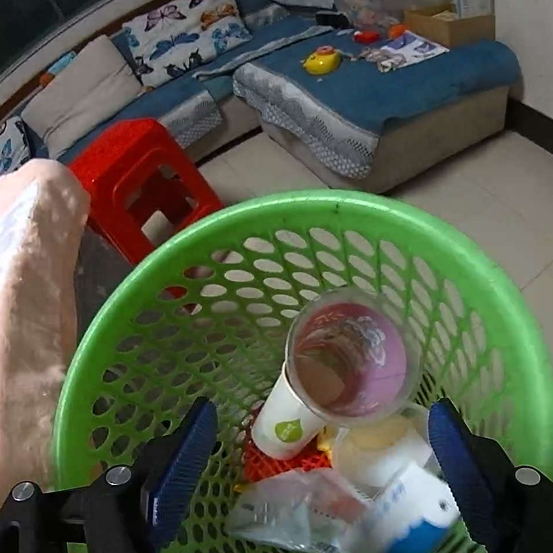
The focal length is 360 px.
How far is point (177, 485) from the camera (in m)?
0.078
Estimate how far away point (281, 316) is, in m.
0.297
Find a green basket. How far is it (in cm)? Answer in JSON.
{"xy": [144, 307], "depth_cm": 22.6}
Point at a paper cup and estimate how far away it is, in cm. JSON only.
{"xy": [291, 417], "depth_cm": 29.6}
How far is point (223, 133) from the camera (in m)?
1.347
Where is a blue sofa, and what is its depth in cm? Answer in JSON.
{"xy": [378, 91], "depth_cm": 81.9}
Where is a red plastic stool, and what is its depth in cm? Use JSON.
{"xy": [139, 179], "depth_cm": 75.6}
